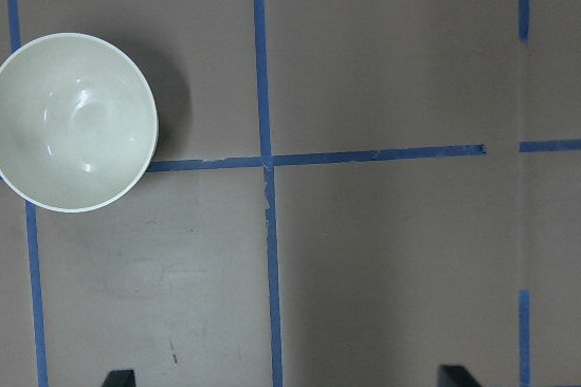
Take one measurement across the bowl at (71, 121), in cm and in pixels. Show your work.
Physical span ≈ 15.4 cm
Edges: (70, 33), (70, 213)
Apparent span = 213 − 33 = 180 px
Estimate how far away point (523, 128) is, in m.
0.46
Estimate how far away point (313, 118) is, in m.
0.47
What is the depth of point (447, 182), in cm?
46.5
